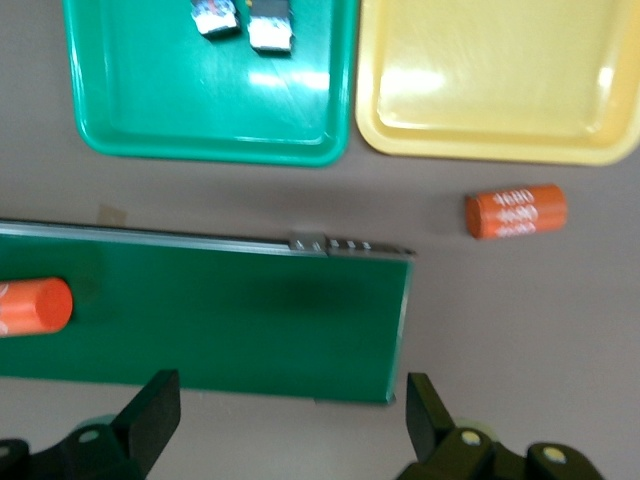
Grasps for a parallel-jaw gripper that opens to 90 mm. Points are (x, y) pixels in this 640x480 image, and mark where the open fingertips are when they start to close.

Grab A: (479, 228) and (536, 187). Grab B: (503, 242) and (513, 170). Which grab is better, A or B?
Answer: B

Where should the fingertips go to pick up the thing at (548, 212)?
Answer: [[509, 176], [510, 238]]

